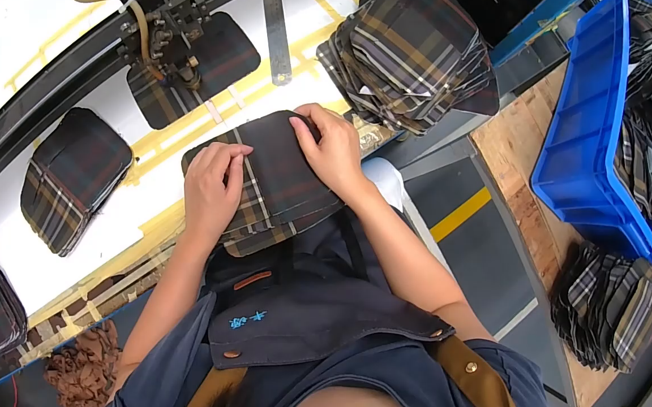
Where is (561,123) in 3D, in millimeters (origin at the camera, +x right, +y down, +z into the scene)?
(463, -144, 549)

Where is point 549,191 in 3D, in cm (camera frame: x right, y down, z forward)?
(41.1, -1.5, 54.1)

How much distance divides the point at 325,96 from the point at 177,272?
32.1cm

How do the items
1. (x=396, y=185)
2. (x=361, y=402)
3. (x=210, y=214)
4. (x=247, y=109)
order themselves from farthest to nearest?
(x=396, y=185)
(x=247, y=109)
(x=210, y=214)
(x=361, y=402)

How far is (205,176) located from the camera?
1.340 feet

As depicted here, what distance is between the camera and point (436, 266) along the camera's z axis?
450 millimetres

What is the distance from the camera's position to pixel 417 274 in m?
0.438

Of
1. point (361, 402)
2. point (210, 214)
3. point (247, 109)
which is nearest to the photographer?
point (361, 402)

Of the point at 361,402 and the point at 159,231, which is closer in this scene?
the point at 361,402

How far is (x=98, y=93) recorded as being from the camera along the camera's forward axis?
451 mm

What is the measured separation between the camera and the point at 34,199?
15.28 inches

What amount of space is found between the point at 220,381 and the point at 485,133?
20.99 inches

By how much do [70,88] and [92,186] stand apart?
0.495 feet

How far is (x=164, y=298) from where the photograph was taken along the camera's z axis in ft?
1.329

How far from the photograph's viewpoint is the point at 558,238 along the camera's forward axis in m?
0.560

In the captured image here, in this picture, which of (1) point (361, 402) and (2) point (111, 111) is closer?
(1) point (361, 402)

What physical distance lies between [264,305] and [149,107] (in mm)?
340

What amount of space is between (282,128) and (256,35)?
16.7 centimetres

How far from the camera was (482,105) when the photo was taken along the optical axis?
0.503 meters

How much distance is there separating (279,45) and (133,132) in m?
0.257

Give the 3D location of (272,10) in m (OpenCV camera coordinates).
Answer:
(-0.078, -0.309, 0.490)

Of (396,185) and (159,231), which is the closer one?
(159,231)

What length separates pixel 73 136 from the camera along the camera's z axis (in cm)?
40.1
